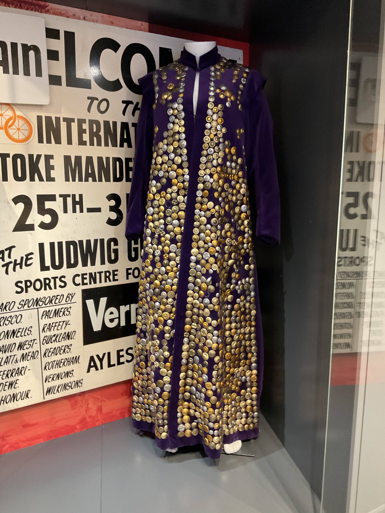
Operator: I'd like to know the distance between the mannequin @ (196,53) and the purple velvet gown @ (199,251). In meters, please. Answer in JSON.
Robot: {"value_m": 0.70}
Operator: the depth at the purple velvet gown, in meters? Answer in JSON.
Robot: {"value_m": 1.88}
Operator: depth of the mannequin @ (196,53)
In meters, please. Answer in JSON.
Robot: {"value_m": 1.88}
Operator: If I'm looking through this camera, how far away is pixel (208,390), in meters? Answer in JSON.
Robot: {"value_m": 1.92}
